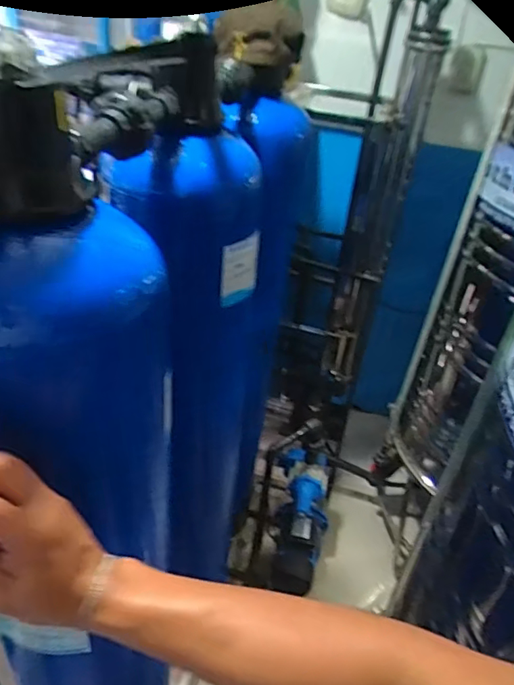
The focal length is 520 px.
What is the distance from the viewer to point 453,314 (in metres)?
1.403

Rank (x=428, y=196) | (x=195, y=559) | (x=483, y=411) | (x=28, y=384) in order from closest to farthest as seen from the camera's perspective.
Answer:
(x=28, y=384)
(x=483, y=411)
(x=195, y=559)
(x=428, y=196)

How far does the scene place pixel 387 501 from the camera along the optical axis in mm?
1814

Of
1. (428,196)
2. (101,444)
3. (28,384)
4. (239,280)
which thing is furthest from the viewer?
(428,196)

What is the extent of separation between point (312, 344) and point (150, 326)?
1268 mm

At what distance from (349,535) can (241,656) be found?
165.9 cm

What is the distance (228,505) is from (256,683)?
2.569ft

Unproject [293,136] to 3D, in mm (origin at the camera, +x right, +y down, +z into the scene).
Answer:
(71, -407, 1033)

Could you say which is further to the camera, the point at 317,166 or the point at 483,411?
the point at 317,166

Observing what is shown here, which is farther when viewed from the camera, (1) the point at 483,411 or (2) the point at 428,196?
(2) the point at 428,196

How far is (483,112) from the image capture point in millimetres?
1588

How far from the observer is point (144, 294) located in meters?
0.483

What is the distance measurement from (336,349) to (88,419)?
1.320 m

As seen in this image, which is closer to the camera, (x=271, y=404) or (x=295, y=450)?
(x=295, y=450)

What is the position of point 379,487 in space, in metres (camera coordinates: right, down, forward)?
(0.428, 0.509, 1.832)

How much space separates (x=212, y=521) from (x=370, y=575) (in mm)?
977

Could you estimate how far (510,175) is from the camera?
114.9 cm

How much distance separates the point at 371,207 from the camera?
148.0cm

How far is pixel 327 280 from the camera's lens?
171.0 cm

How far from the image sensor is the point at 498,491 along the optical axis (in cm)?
66.8

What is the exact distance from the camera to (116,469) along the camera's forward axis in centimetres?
59.4

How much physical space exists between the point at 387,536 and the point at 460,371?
0.729 m

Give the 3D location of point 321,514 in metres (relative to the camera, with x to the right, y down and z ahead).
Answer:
(0.204, 0.543, 1.649)
